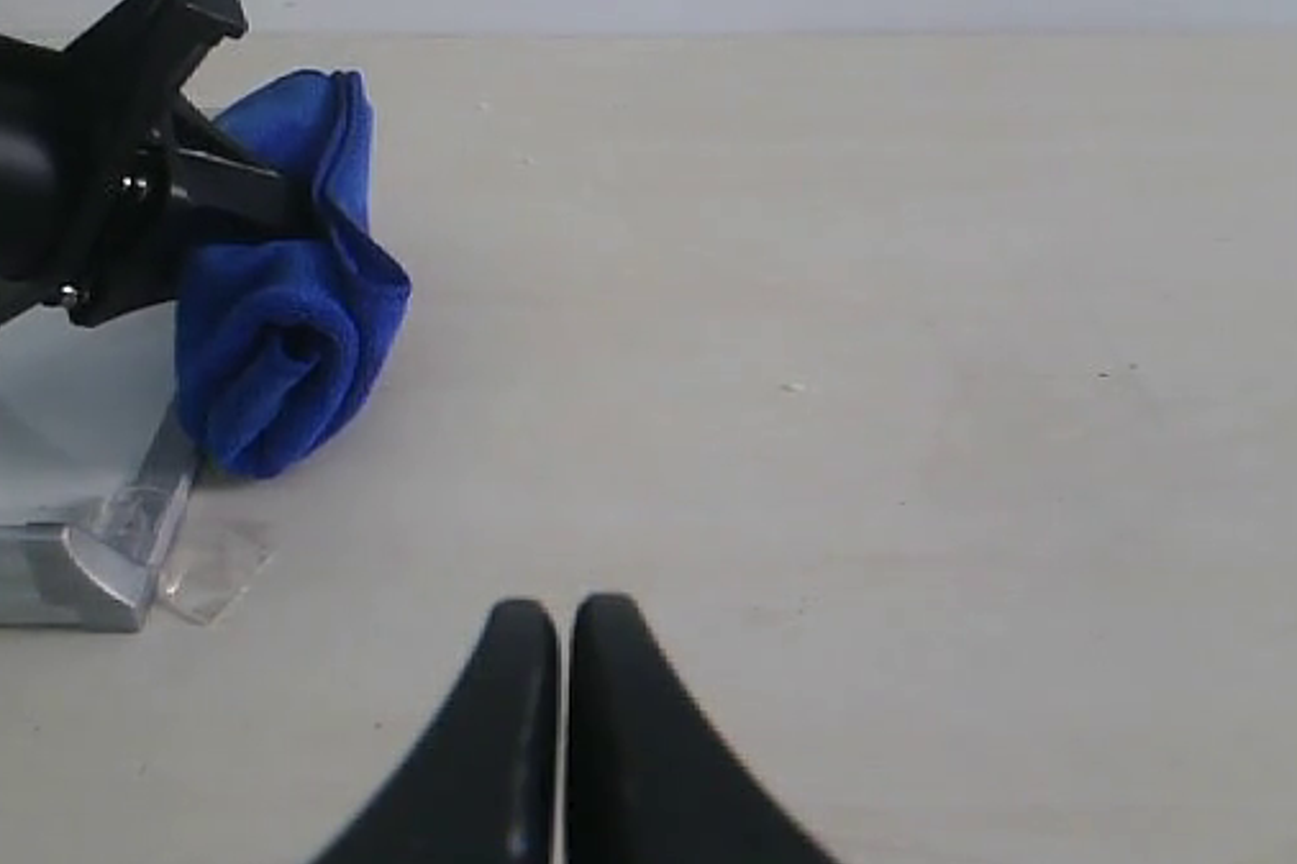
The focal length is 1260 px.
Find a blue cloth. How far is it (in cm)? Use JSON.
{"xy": [288, 324], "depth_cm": 35.6}
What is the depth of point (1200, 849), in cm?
28.5
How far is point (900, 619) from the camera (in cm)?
34.3
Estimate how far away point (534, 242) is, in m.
0.508
